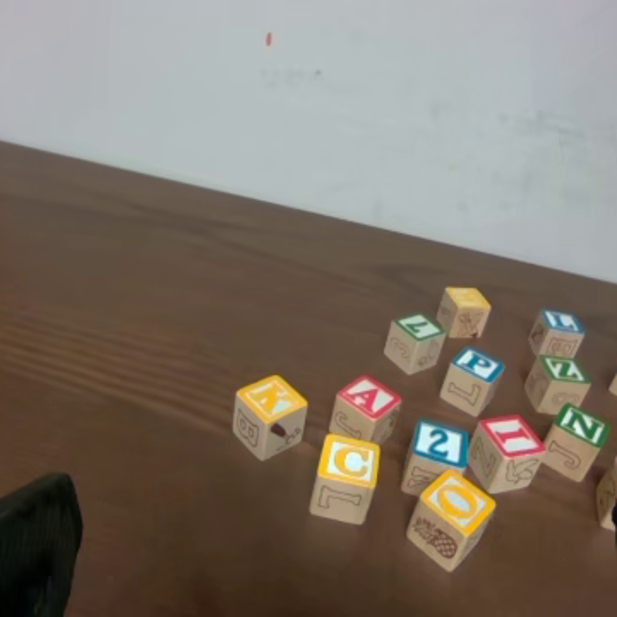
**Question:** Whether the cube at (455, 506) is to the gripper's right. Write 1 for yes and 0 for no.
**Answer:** 1

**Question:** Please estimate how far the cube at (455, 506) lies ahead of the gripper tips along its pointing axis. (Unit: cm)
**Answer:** About 13.0cm along the axis.

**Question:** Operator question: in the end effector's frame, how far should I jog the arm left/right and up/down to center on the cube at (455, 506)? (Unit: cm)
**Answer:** Shift 5.5cm to the right and 13.3cm down.

